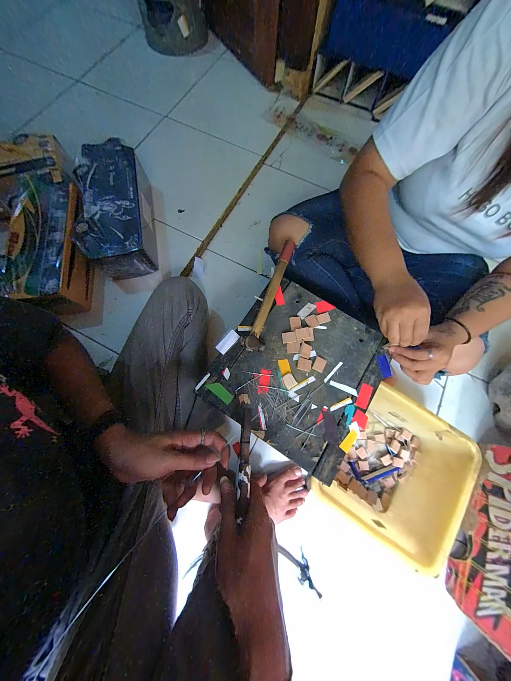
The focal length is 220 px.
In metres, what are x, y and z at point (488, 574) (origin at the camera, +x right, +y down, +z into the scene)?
(0.443, 0.443, 0.408)

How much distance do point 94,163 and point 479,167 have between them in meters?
0.817

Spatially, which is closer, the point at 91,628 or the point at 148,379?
the point at 91,628

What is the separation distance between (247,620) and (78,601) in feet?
0.724

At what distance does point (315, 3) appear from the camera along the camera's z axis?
674 mm

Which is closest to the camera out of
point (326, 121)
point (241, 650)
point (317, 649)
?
point (241, 650)

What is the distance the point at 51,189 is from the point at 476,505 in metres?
1.254

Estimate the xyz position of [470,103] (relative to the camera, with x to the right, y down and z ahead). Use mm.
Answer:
(283, -312, 283)

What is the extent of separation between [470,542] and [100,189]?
1.194 meters

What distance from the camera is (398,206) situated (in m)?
0.426

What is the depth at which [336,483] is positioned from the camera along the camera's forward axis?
0.501 m

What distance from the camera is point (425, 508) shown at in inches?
17.92

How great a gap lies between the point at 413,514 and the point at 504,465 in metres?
0.220

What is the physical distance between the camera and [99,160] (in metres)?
0.561

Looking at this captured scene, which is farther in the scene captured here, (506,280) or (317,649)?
(317,649)

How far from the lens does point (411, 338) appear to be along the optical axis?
313 mm

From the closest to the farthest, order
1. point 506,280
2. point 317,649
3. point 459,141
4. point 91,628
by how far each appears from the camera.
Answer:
point 91,628 < point 459,141 < point 506,280 < point 317,649

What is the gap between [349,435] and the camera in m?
0.360

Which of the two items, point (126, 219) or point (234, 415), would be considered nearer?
point (234, 415)

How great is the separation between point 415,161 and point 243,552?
580 mm

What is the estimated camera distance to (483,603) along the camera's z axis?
0.399m

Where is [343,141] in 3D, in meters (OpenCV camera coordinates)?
(0.318, -0.715, 0.773)

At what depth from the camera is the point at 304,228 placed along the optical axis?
0.444 meters
